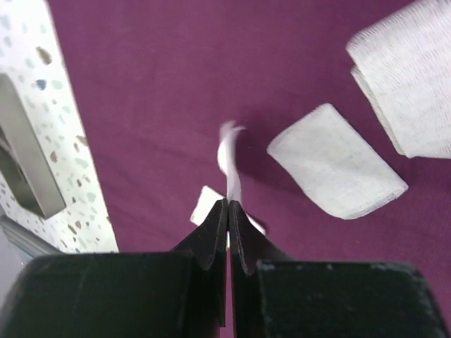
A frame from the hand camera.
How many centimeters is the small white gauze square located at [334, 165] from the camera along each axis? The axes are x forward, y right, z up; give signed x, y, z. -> (16.6, 6.2, 0.5)
